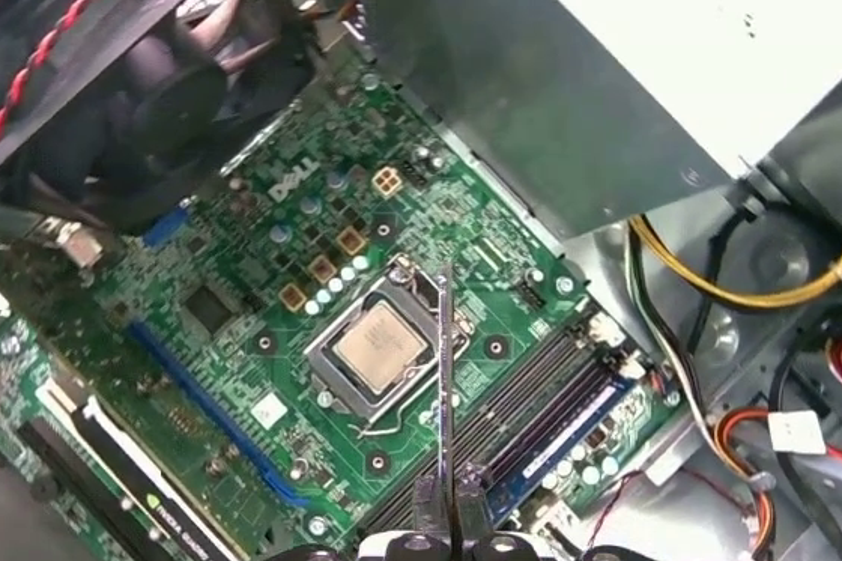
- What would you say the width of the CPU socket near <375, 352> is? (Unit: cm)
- Around 5.9 cm, I'd say.
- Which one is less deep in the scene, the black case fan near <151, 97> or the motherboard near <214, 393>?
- The black case fan, I think.
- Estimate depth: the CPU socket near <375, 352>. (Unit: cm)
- I'd estimate 26.7 cm.
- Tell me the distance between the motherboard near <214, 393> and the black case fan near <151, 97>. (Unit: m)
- It's about 0.150 m.
